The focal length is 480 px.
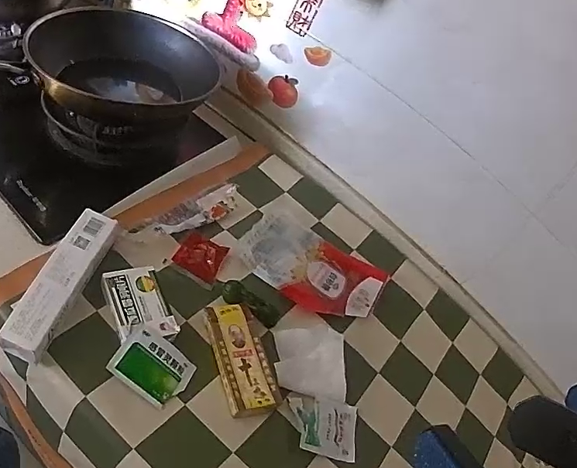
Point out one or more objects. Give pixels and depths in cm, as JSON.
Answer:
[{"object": "long white box", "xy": [56, 286], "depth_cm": 46.4}, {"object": "red packet", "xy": [332, 286], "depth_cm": 67.4}, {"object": "green sachet", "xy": [152, 371], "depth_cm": 47.2}, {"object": "stove", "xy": [56, 151], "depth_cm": 64.0}, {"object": "yellow box", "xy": [241, 360], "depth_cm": 52.1}, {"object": "crumpled tissue", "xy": [313, 360], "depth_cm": 55.8}]

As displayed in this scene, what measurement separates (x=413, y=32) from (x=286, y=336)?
0.46 meters

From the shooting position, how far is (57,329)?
1.536 feet

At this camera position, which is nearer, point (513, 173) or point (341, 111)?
point (513, 173)

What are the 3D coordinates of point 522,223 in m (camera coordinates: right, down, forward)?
(0.351, -0.023, 0.654)

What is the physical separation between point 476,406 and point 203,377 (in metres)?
0.43

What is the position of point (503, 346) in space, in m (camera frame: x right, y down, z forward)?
(0.374, 0.180, 0.742)

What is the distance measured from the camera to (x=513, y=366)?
28.53 inches

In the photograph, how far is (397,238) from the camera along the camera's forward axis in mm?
783

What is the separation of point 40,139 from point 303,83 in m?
0.43

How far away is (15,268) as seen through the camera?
49.5 cm

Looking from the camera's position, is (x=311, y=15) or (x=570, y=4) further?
(x=311, y=15)

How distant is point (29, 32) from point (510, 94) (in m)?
0.68

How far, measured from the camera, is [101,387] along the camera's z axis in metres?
0.45

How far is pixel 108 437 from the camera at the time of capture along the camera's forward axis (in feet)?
1.38

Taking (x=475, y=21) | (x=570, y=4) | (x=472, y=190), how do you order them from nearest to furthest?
1. (x=570, y=4)
2. (x=475, y=21)
3. (x=472, y=190)

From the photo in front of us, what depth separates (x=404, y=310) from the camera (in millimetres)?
711

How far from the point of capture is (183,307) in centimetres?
55.6
